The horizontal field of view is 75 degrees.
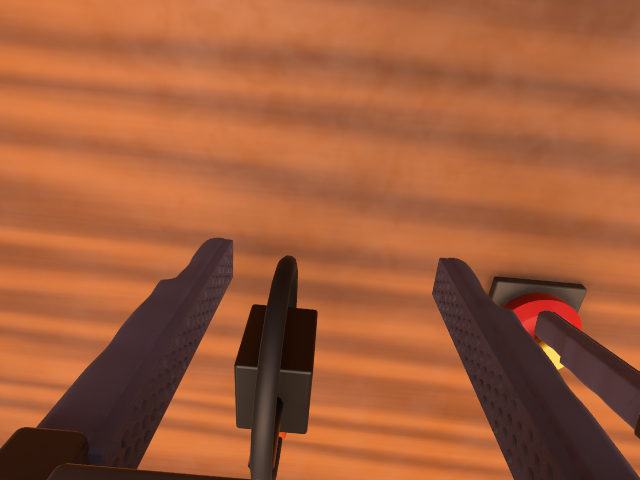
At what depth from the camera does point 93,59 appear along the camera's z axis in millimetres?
285

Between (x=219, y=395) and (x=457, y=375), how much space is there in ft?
0.77

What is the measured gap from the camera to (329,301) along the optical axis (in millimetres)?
364

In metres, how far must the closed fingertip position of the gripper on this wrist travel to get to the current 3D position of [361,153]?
0.16

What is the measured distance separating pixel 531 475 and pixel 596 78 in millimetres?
285

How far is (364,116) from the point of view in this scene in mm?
294

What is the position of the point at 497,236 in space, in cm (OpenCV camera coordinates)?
(14.1, -0.3, 33.1)

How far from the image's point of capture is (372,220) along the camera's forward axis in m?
0.33

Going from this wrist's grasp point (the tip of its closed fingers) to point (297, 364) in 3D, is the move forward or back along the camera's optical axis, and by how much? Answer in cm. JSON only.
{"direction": "forward", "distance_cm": 4.3}

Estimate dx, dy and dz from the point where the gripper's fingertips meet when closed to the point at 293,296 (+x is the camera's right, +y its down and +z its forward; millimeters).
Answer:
(-24, 28, 117)

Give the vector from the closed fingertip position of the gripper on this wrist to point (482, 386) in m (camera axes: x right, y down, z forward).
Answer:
(0.038, 0.029, -0.055)

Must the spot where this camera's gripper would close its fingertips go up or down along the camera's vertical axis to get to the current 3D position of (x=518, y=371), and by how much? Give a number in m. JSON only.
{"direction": "down", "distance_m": 0.021}

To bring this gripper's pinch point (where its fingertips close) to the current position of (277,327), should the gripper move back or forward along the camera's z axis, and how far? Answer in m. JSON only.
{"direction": "forward", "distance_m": 0.020}

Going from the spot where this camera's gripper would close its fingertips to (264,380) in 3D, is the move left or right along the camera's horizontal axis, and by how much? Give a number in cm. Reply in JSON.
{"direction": "left", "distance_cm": 3.0}

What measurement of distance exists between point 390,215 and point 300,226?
0.235 feet

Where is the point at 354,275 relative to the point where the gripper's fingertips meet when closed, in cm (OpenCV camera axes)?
(2.3, 1.9, 18.4)

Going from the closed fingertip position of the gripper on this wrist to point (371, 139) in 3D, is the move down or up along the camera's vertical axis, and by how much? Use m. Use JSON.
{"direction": "up", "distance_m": 0.083}

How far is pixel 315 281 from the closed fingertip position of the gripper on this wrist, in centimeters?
19.0

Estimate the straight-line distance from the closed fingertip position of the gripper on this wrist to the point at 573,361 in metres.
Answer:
0.15

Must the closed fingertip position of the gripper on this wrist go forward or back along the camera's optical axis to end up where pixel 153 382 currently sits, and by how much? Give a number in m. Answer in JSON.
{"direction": "back", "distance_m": 0.077}
